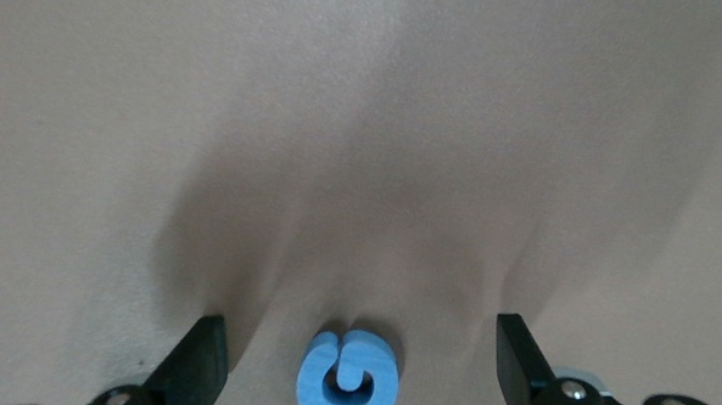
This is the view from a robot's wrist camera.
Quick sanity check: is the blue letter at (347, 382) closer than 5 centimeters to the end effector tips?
Yes

